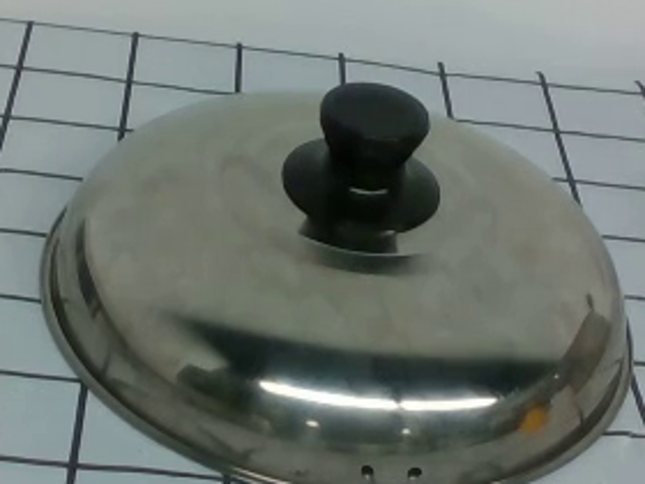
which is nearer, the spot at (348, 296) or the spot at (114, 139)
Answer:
The spot at (348, 296).
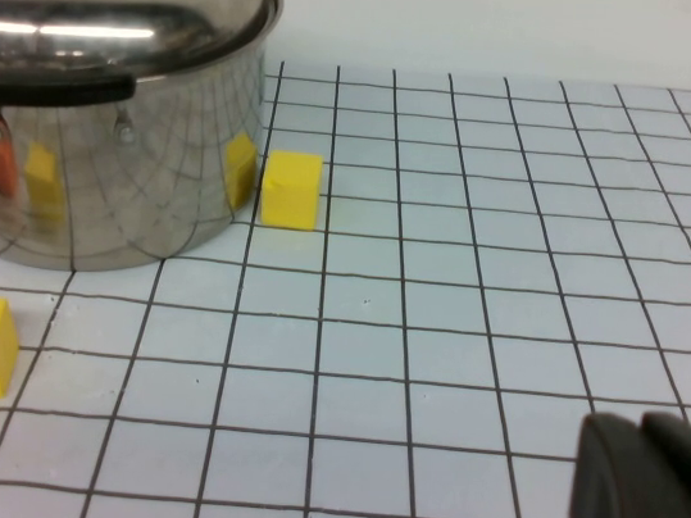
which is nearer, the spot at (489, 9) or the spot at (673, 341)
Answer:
The spot at (673, 341).
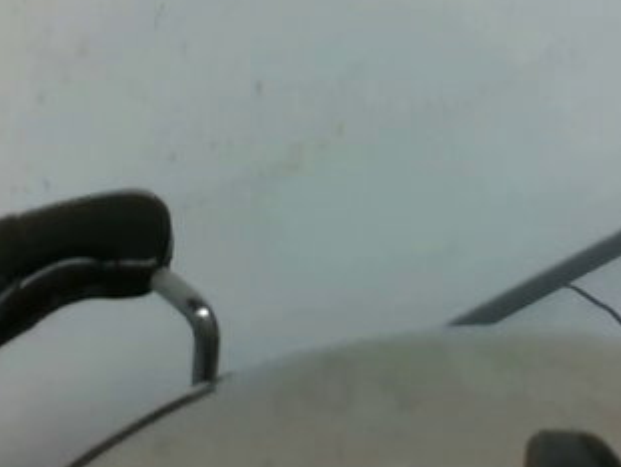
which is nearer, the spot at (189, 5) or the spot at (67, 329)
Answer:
The spot at (189, 5).
